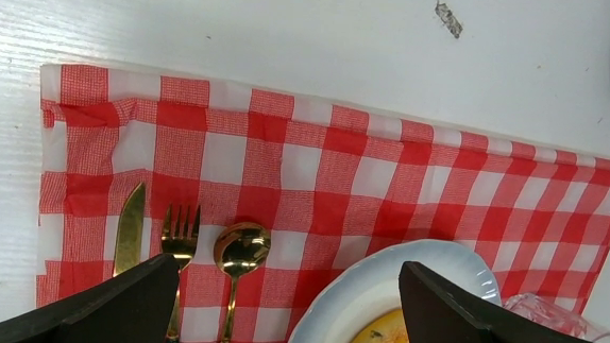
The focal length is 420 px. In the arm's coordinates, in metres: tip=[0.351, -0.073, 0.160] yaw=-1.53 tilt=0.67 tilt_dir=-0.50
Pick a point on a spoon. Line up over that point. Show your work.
Spoon: pixel (237, 253)
Going straight down, the gripper lands at: (215, 183)
Gap right in the picture ~ 0.010 m
Gap up in the picture ~ -0.045 m
Picture right, in the arm's axes = (cos(yaw), sin(yaw)) = (cos(-1.53), sin(-1.53)) = (0.041, -0.999)
Picture up, in the arm's axes = (-sin(yaw), cos(yaw)) = (0.999, 0.041)
Move = gap right * picture right + gap up * picture up = 0.010 * (0.041, -0.999) + (-0.045) * (0.999, 0.041) = (-0.045, -0.012) m
Target = tip + move = (0.351, -0.073) + (-0.045, -0.012) = (0.306, -0.085) m
Length of the move = sqrt((-0.045)**2 + (-0.012)**2) = 0.047 m
Lined up before moving (within 0.02 m)? 0.047 >= 0.02, so no
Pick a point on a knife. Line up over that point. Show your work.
Knife: pixel (127, 232)
Going straight down, the gripper lands at: (215, 183)
Gap right in the picture ~ -0.056 m
Gap up in the picture ~ -0.029 m
Picture right, in the arm's axes = (cos(yaw), sin(yaw)) = (cos(-1.53), sin(-1.53)) = (0.041, -0.999)
Picture up, in the arm's axes = (-sin(yaw), cos(yaw)) = (0.999, 0.041)
Move = gap right * picture right + gap up * picture up = -0.056 * (0.041, -0.999) + (-0.029) * (0.999, 0.041) = (-0.031, 0.055) m
Target = tip + move = (0.351, -0.073) + (-0.031, 0.055) = (0.320, -0.018) m
Length of the move = sqrt((-0.031)**2 + 0.055**2) = 0.063 m
Lined up before moving (within 0.02 m)? 0.063 >= 0.02, so no
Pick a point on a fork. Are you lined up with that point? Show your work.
Fork: pixel (180, 245)
Going straight down, the gripper lands at: (215, 183)
Gap right in the picture ~ -0.026 m
Gap up in the picture ~ -0.041 m
Picture right, in the arm's axes = (cos(yaw), sin(yaw)) = (cos(-1.53), sin(-1.53)) = (0.041, -0.999)
Picture up, in the arm's axes = (-sin(yaw), cos(yaw)) = (0.999, 0.041)
Move = gap right * picture right + gap up * picture up = -0.026 * (0.041, -0.999) + (-0.041) * (0.999, 0.041) = (-0.042, 0.024) m
Target = tip + move = (0.351, -0.073) + (-0.042, 0.024) = (0.309, -0.049) m
Length of the move = sqrt((-0.042)**2 + 0.024**2) = 0.048 m
Lined up (within 0.02 m)? 0.048 >= 0.02, so no
